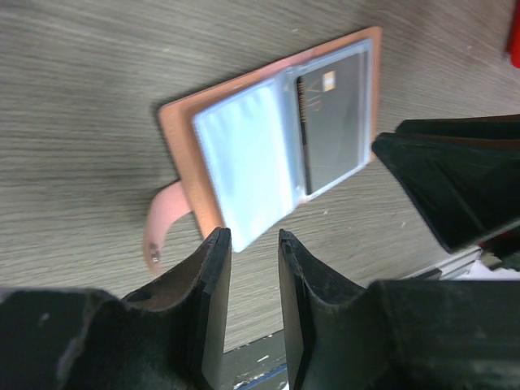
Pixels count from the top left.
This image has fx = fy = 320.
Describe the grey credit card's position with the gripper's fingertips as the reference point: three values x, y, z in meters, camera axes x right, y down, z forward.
(0.049, -0.086, 0.051)
